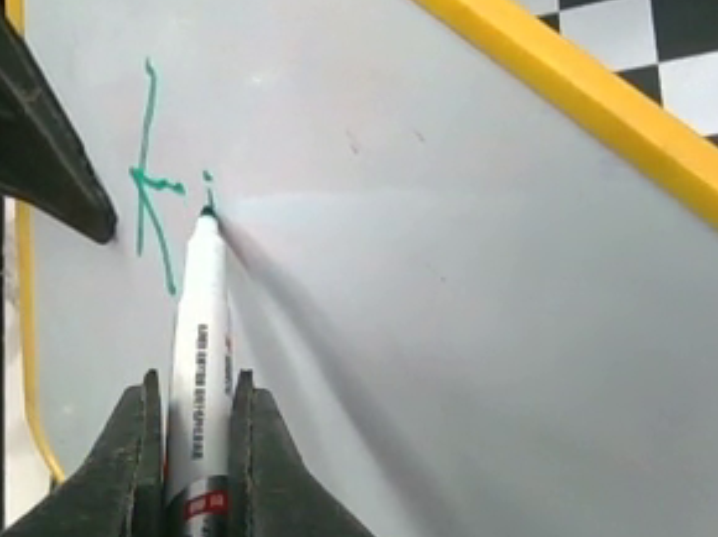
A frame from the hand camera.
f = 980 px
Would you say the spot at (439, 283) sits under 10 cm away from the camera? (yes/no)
No.
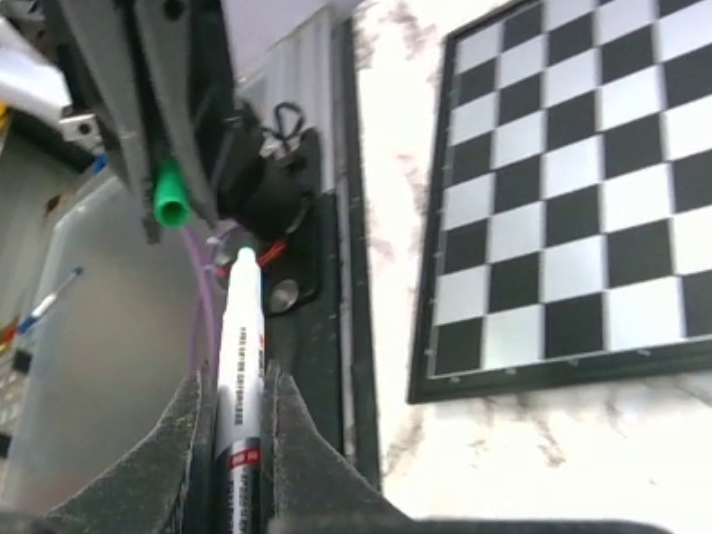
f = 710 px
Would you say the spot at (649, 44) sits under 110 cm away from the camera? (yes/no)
Yes.
